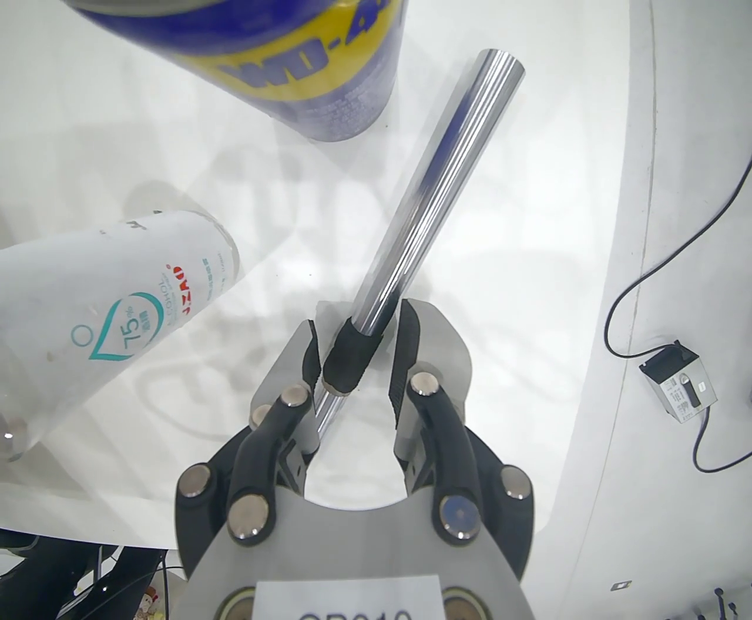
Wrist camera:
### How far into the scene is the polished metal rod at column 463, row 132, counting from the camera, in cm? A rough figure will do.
9 cm from the camera.

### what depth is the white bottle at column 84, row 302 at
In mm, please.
It's 60 mm away.

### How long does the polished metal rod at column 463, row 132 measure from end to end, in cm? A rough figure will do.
Around 11 cm, longest side.

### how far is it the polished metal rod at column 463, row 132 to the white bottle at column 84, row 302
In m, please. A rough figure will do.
Approximately 0.11 m.

